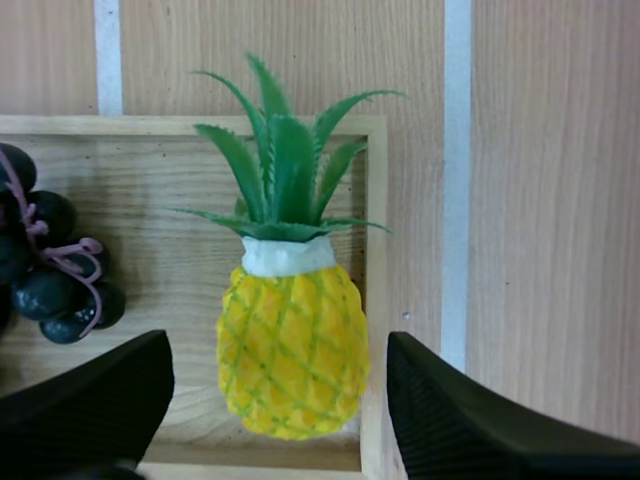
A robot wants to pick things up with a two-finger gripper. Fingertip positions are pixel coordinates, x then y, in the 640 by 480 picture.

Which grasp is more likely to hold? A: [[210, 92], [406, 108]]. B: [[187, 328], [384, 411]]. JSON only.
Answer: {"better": "B", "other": "slips"}

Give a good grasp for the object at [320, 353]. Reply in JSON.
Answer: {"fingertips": [[210, 254], [388, 269]]}

